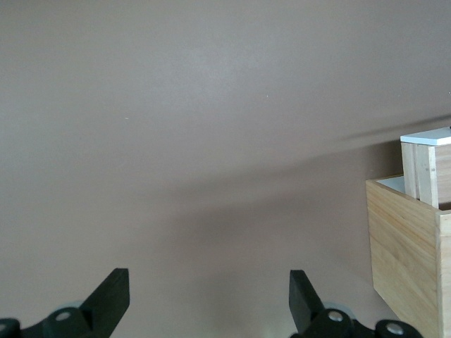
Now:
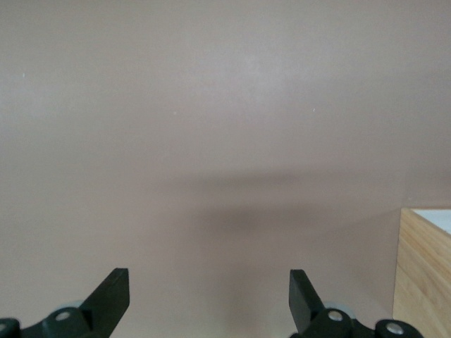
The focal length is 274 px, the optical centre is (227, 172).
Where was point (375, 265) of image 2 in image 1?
[350, 240]
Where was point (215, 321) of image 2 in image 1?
[203, 325]
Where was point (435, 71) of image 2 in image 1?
[374, 44]
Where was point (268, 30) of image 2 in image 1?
[209, 22]
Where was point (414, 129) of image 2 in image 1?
[365, 102]
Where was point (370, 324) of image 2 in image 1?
[354, 299]
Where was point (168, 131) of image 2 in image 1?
[123, 137]
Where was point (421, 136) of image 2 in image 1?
[372, 108]
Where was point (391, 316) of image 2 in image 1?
[373, 288]
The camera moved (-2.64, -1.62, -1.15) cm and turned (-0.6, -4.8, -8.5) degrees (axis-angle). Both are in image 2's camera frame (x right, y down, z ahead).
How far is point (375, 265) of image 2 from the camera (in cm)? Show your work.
In image 1: (350, 240)
Lens distortion: small
With the camera's turn undone = (350, 240) rotated by (0.6, 4.8, 8.5) degrees = (366, 260)
Shift in x = 366 - 375 = -9 px, too small to triangulate
Depth ≈ 59.2 cm
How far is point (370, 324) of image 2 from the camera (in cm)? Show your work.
In image 1: (354, 299)
Lens distortion: small
With the camera's turn undone = (354, 299) rotated by (0.6, 4.8, 8.5) degrees = (361, 320)
Shift in x = 361 - 370 = -9 px, too small to triangulate
Depth ≈ 62.2 cm
